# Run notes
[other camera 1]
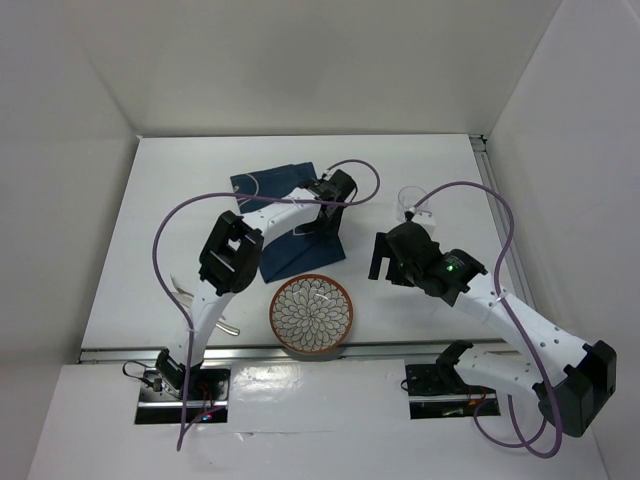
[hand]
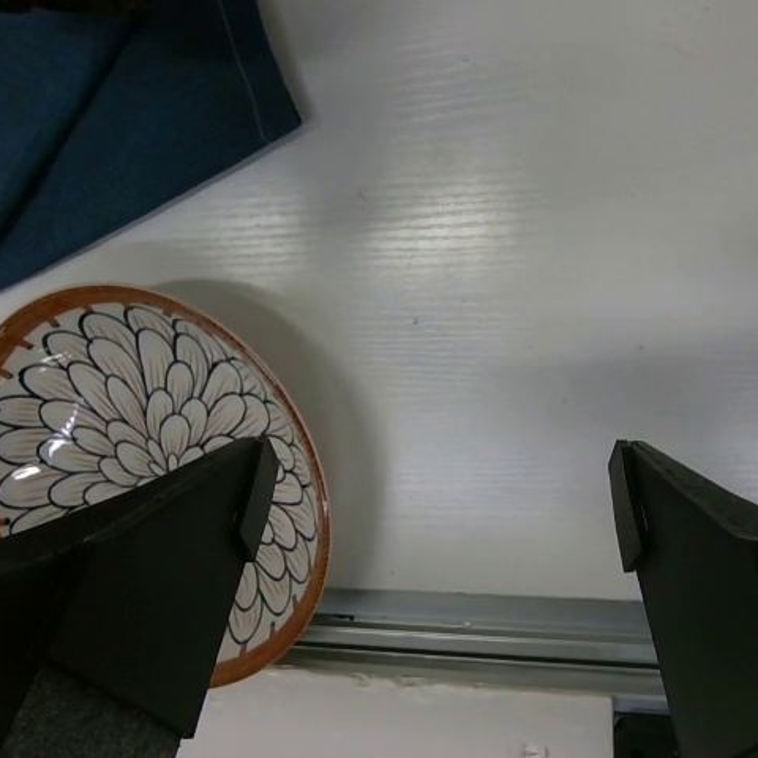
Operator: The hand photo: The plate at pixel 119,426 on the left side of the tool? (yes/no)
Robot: Yes.
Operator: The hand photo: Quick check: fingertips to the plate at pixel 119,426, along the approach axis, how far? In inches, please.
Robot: 4.1
